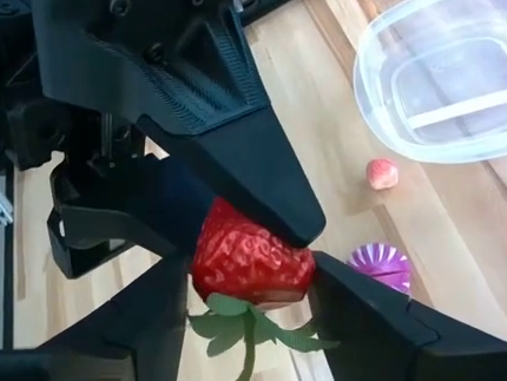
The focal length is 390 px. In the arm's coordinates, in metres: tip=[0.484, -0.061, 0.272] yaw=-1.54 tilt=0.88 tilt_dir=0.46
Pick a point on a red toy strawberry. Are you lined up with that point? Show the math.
Red toy strawberry: at (251, 273)
Going straight down, the gripper lands at: (257, 269)
Error right in the picture ≈ 0.005 m
Error up in the picture ≈ -0.004 m
Picture right, in the arm's axes = (cos(yaw), sin(yaw)) = (cos(-1.54), sin(-1.54)) = (0.031, -1.000)
Picture up, in the arm's axes = (-sin(yaw), cos(yaw)) = (1.000, 0.031)
Move = error right * picture right + error up * picture up = 0.005 * (0.031, -1.000) + (-0.004) * (1.000, 0.031) = (-0.004, -0.005) m
Goal = tip + move = (0.484, -0.061) + (-0.004, -0.005) = (0.480, -0.066) m
Distance to move = sqrt((-0.004)^2 + (-0.005)^2) = 0.006 m
Lined up (within 0.02 m)? 0.006 < 0.02, so yes
